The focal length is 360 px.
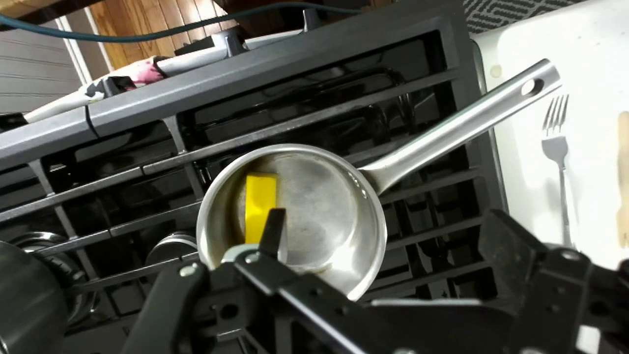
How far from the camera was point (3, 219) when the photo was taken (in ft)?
1.257

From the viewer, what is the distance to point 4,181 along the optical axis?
15.64 inches

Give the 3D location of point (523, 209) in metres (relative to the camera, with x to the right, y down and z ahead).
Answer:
(0.234, 0.034, 0.409)

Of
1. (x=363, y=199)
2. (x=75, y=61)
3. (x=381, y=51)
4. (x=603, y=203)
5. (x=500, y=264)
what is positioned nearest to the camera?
(x=500, y=264)

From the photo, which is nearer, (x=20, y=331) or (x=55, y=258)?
(x=20, y=331)

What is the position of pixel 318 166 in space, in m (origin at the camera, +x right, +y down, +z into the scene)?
(0.001, -0.013, 0.361)

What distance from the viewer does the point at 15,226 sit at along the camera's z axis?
0.427 m

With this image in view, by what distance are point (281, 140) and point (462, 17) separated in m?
0.210

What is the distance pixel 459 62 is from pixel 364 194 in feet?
0.523

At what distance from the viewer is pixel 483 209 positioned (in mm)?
377

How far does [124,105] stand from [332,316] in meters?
0.349

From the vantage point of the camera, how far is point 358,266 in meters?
0.330

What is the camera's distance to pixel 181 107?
1.168ft

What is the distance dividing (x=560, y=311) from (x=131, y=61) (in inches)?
57.71

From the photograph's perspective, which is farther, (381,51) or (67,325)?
(67,325)

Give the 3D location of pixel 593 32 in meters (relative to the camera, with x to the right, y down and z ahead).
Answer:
(0.280, -0.148, 0.366)

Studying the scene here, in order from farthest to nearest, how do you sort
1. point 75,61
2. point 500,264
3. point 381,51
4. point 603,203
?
point 75,61, point 603,203, point 381,51, point 500,264

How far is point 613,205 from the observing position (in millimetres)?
407

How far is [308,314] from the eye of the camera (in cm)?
8.4

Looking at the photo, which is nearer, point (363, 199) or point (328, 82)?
point (363, 199)

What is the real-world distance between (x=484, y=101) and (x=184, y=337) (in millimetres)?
252

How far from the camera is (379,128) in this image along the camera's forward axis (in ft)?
1.308

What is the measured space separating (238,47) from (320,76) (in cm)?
11.6
